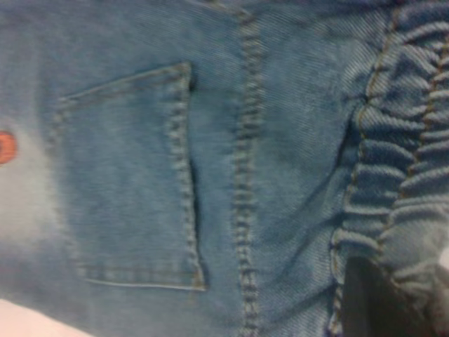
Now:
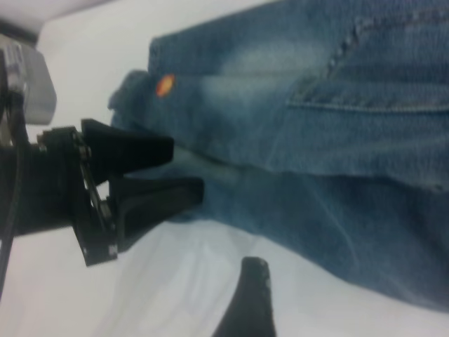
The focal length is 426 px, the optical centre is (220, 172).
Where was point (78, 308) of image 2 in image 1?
out of view
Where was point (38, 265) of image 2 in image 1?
out of view
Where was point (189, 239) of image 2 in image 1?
out of view
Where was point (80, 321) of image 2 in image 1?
out of view
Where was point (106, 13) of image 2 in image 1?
out of view
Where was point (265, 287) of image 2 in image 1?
on the gripper
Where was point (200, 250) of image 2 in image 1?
out of view
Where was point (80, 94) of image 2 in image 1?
out of view
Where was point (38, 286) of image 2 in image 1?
out of view
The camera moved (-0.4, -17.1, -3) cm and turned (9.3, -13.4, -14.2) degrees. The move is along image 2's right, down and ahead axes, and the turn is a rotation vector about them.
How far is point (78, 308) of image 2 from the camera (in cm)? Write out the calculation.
In image 1: out of view, so can't triangulate
Depth by eye ≈ 48.9 cm
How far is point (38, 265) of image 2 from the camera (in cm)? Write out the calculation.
In image 1: out of view, so can't triangulate
Depth by eye ≈ 60.6 cm
